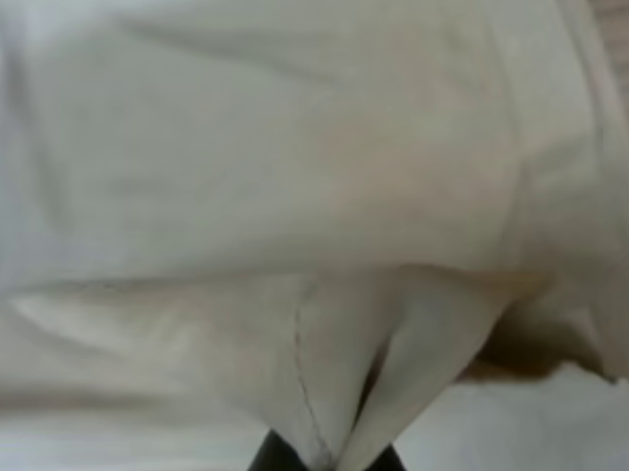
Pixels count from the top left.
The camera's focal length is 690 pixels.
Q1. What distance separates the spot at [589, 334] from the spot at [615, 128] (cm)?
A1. 7.6 cm.

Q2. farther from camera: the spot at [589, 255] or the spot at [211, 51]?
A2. The spot at [211, 51].

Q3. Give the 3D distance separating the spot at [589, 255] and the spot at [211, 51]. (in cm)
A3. 17.8 cm.

